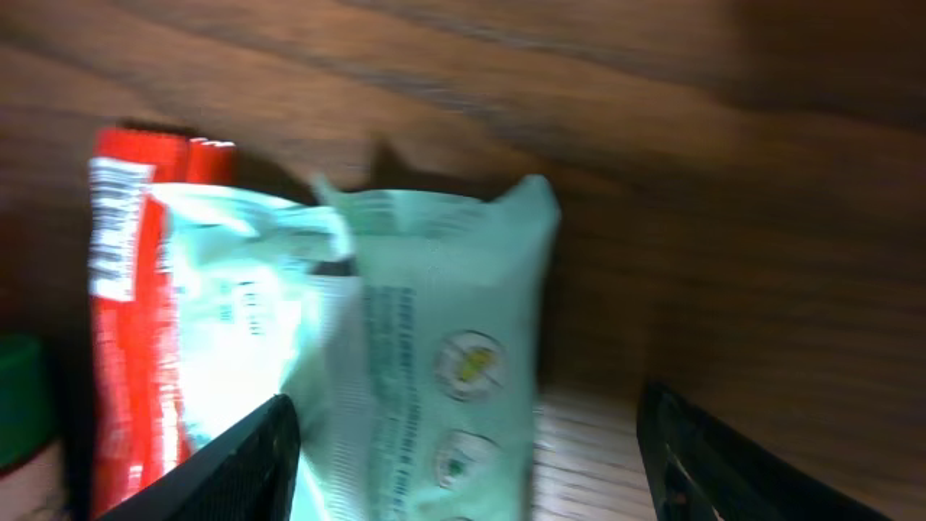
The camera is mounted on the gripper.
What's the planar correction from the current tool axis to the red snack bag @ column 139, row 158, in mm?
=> left by 74, up by 47
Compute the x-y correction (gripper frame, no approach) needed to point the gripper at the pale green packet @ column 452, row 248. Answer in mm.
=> left by 1, up by 36
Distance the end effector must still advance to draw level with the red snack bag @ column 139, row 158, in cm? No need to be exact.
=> 4
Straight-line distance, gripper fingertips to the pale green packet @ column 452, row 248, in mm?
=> 37
